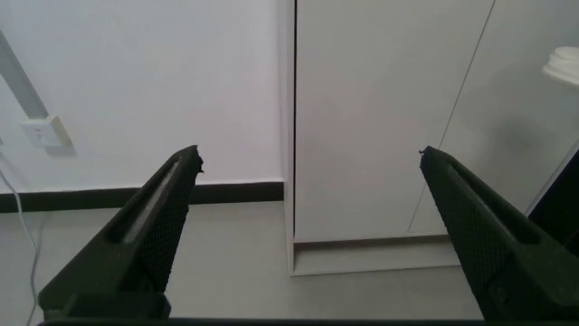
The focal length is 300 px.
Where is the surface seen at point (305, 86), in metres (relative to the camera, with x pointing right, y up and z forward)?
(0.025, 0.104, 0.387)

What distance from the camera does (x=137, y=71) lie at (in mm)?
602

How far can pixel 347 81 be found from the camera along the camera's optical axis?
1.281 feet

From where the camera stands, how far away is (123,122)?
65.8 cm

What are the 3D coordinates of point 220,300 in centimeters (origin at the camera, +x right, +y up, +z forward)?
(-13.8, -28.2, 61.3)

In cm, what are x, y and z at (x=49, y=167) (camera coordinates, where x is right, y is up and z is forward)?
(-57.2, -0.6, 70.5)

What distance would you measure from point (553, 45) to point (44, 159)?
0.989m

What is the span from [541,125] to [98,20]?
79.0cm

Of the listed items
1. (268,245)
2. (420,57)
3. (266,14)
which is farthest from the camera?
(268,245)

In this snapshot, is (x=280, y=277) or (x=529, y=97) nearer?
(x=529, y=97)

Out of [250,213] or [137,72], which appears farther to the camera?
[250,213]

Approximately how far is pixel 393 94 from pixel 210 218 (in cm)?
55.3

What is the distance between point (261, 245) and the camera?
708mm

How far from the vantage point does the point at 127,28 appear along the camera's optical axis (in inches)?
22.10

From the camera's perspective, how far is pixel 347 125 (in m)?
0.430

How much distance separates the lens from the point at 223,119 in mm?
673

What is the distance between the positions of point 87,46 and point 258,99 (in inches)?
13.68

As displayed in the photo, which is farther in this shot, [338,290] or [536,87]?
[338,290]

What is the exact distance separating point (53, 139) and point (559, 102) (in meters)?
0.949

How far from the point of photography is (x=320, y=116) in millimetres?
416

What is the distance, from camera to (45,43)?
0.564 metres

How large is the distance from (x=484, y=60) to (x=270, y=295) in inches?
22.12

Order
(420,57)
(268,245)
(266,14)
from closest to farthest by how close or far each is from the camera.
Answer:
(420,57), (266,14), (268,245)
